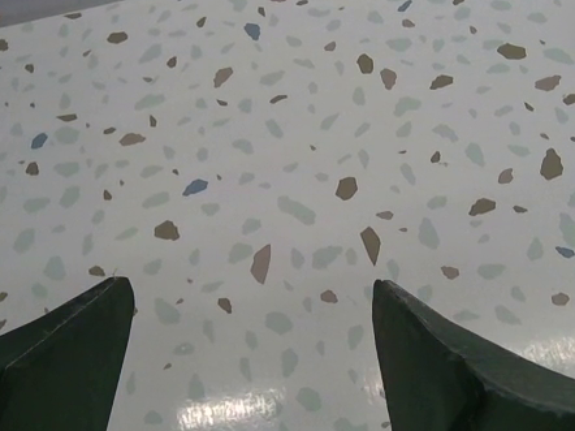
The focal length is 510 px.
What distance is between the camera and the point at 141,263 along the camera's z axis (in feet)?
1.154

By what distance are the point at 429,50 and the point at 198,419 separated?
0.319m

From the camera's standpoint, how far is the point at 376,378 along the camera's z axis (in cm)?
30.3

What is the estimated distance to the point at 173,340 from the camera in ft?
1.070

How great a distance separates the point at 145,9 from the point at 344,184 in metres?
0.259

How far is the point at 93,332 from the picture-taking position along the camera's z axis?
0.116m

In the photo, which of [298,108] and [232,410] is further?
[298,108]

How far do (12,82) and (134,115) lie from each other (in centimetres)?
12.9

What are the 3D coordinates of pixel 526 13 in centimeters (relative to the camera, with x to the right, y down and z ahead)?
(19.3, -16.3, 40.7)

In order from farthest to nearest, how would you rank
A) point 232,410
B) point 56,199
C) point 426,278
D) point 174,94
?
point 174,94, point 56,199, point 426,278, point 232,410

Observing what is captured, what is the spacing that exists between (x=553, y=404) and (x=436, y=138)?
32.2 centimetres

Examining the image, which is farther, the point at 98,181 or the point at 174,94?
the point at 174,94

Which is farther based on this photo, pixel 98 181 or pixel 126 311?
pixel 98 181

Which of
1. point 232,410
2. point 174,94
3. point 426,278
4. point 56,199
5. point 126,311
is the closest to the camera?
point 126,311

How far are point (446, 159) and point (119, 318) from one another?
0.925 ft

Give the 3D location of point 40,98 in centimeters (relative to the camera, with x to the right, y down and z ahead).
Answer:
(-21.2, -10.1, 42.8)

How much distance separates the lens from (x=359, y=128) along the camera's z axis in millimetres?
379

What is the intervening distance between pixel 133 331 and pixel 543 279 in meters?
0.263

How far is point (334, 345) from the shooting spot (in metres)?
0.314

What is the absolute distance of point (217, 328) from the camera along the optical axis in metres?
0.326

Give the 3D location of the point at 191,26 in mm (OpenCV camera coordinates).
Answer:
(-84, -166, 442)

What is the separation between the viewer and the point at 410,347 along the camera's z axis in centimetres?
10.9

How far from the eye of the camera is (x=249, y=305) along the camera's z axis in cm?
33.1
